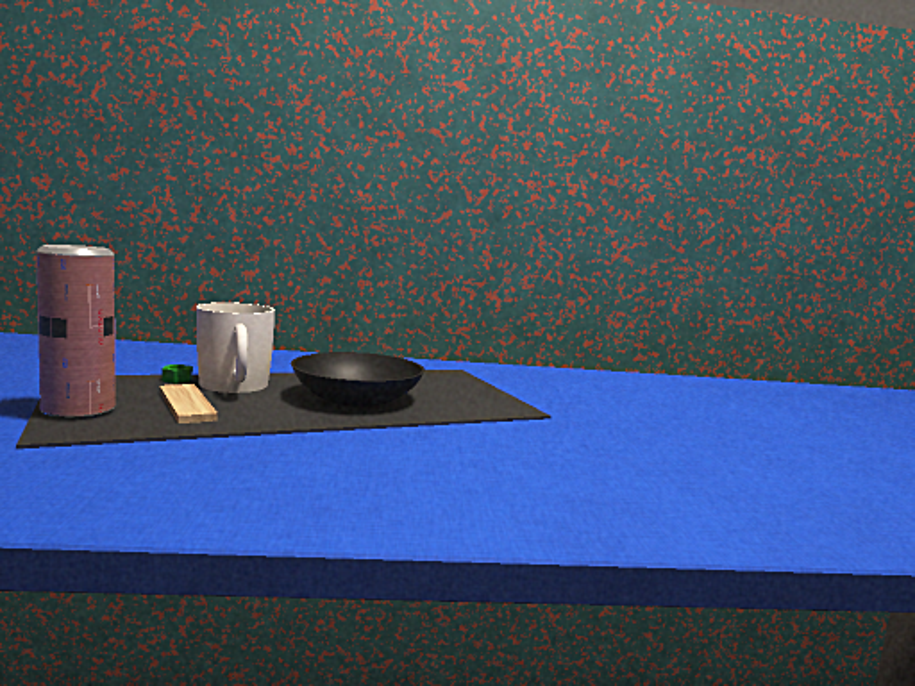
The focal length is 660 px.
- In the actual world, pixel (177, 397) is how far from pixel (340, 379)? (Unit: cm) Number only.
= 14
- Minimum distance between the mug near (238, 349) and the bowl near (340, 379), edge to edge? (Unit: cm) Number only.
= 3
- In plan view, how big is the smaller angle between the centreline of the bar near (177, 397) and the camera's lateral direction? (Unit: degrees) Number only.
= 58
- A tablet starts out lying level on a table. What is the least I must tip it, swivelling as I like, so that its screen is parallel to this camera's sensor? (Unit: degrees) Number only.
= 80
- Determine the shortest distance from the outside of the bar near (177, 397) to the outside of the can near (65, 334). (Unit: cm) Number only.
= 4
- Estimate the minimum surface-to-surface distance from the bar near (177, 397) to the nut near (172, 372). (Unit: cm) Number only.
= 3
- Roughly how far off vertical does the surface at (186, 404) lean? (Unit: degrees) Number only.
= 90
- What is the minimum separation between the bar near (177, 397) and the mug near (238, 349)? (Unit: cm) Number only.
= 1
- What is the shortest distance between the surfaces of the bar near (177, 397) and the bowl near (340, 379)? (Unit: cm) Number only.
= 8
